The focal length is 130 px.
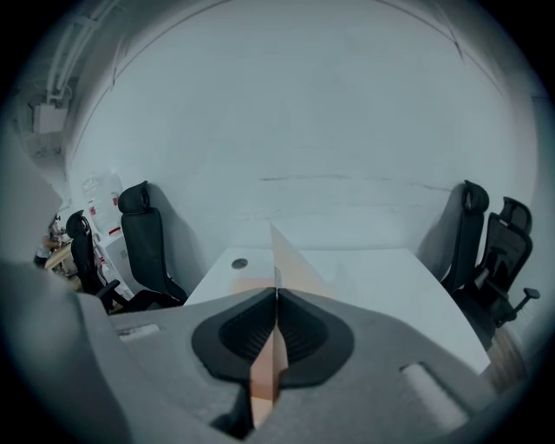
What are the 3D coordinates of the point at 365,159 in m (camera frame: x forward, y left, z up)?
(0.417, -0.330, 0.230)

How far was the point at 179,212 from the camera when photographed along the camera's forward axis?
0.601 m

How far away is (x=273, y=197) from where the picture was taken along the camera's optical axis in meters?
0.515

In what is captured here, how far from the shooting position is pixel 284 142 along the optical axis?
0.435 m

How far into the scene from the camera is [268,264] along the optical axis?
1.641 feet

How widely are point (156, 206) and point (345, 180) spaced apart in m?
0.994

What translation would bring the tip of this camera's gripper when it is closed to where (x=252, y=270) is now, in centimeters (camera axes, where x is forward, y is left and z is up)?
(36.8, 9.0, -13.5)

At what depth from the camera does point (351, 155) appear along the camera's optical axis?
1.377 ft

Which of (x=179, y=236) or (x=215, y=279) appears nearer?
(x=215, y=279)

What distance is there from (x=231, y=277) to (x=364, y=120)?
2.508ft

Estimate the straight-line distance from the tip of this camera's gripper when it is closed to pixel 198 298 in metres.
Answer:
0.404

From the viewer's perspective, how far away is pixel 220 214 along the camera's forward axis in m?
0.572

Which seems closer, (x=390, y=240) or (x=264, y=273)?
(x=264, y=273)

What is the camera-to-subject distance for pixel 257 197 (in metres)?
0.523

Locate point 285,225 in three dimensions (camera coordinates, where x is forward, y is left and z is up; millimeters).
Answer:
(552, -31, -22)

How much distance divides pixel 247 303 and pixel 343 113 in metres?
0.591

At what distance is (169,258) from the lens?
75.2 centimetres

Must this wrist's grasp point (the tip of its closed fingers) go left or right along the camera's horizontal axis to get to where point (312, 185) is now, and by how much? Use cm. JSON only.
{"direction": "right", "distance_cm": 13.7}

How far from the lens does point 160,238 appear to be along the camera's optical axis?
0.512 metres

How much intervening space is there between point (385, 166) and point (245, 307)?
62.0 cm

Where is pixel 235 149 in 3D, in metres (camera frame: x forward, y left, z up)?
(0.462, 0.168, 0.278)

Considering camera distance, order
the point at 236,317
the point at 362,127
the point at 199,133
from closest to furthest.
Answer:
the point at 236,317, the point at 362,127, the point at 199,133

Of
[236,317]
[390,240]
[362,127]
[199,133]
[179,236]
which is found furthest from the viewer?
[179,236]

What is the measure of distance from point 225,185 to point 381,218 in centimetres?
69.0

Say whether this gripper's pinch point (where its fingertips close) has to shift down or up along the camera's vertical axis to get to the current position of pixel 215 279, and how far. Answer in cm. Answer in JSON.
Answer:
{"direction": "down", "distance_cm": 16.3}

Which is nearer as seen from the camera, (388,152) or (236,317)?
(236,317)

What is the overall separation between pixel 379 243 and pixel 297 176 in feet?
1.614
